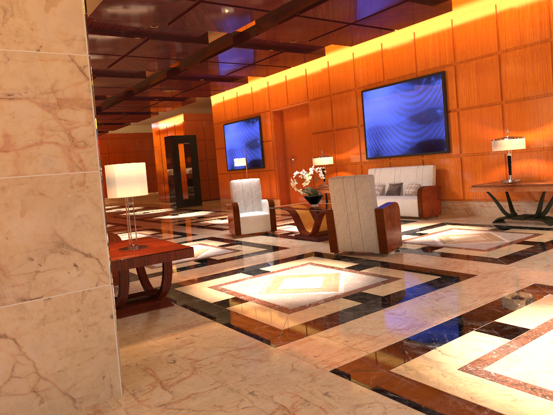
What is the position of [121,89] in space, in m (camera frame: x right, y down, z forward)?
(-3.71, -2.36, 11.47)

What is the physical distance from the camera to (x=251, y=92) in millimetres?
13517

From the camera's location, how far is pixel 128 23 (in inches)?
272

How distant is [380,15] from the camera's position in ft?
23.7

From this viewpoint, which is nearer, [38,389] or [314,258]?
[38,389]

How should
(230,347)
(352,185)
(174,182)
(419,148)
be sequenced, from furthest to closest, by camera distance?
(174,182) > (419,148) > (352,185) > (230,347)

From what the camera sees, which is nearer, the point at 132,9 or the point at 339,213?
the point at 339,213

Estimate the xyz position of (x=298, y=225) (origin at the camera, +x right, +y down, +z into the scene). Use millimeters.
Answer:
(346, 575, 7392)

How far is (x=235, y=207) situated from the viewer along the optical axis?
26.3 ft

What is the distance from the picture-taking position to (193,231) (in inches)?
377

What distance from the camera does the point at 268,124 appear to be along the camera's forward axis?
12986 mm

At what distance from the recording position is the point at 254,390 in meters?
2.46

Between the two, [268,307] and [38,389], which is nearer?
[38,389]

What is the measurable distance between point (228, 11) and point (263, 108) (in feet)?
21.8

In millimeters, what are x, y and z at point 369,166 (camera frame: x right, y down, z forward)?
(1980, -471, 10173)

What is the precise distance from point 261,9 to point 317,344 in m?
4.97

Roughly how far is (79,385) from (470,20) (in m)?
8.01

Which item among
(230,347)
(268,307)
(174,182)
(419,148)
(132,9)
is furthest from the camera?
(174,182)

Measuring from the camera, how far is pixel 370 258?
5.50 m

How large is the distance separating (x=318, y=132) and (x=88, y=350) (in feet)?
30.9

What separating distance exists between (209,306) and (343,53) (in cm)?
784

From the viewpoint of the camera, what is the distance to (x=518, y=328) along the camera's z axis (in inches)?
119

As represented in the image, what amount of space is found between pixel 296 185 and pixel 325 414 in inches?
423
